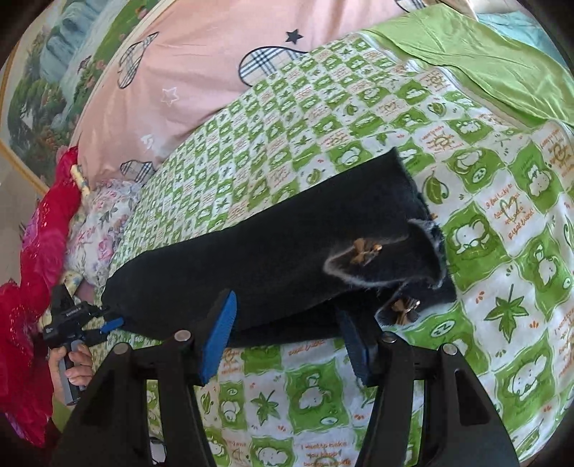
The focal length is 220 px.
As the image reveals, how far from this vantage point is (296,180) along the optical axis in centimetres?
24.1

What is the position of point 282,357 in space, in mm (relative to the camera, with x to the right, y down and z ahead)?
(-1, 84, 137)

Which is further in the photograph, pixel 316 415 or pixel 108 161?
pixel 108 161

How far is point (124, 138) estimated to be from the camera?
0.52m

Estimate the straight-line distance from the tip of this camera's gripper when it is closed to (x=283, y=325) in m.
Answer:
0.03

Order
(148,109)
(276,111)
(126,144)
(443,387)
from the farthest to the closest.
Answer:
(126,144)
(148,109)
(276,111)
(443,387)

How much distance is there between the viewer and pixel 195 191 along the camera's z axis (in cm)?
44.5

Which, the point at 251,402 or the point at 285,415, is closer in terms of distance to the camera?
the point at 285,415

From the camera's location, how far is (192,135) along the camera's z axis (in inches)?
21.14

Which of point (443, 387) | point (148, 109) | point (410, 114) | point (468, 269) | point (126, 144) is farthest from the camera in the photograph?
point (126, 144)

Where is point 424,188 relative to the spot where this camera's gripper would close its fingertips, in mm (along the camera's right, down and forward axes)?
(100, -71, 4)

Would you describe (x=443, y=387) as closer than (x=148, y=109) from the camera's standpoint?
Yes

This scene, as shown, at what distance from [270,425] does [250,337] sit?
73mm

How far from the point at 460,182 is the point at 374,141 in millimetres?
104

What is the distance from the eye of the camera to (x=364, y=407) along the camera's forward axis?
0.09 meters

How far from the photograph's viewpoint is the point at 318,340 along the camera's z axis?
0.426 feet

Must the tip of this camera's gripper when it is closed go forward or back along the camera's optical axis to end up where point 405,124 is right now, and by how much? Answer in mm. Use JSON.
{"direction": "forward", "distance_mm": 50}

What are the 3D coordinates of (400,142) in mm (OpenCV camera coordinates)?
(108, -88, 172)

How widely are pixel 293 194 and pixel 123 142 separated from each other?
0.67m

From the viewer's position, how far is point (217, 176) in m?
0.42

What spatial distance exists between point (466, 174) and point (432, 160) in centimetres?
3.5

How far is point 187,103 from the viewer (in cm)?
48.2

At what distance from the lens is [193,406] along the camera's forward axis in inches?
1.82

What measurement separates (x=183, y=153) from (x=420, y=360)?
0.64 m

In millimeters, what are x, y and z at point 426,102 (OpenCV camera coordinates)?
(158, -150, 174)

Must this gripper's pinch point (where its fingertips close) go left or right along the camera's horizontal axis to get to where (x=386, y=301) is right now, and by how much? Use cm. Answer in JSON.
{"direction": "right", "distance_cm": 5.0}

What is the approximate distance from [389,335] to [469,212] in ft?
0.32
